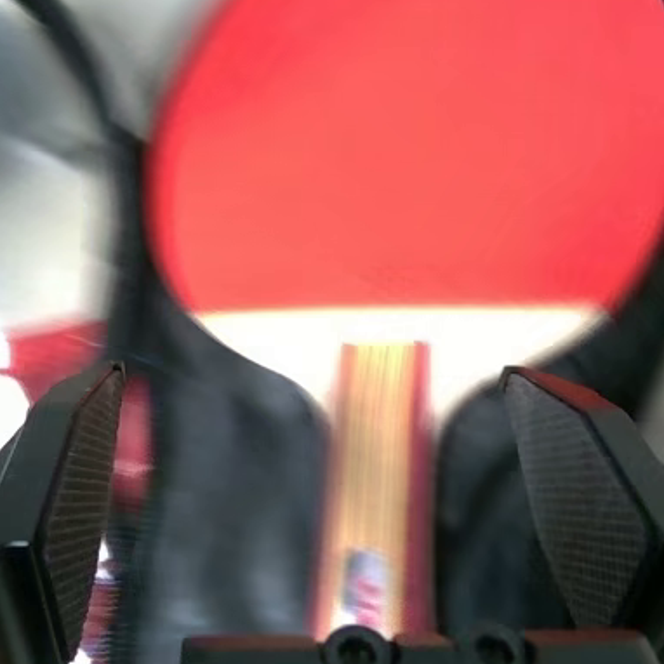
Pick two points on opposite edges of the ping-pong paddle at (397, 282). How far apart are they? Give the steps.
Physical span ≈ 14.3 cm
Opposite edges: (166, 282), (633, 282)
Span in the image = 633 - 166 = 467 px
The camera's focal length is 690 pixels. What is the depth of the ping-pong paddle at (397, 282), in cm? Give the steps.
Distance = focal length × physical span / span in the image = 690 × 14.3 / 467 = 21.1 cm
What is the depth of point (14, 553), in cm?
7.9
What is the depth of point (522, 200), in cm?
19.5
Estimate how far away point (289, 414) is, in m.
0.207
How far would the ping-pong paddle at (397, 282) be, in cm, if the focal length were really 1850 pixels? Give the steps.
Distance = focal length × physical span / span in the image = 1850 × 14.3 / 467 = 56.6 cm
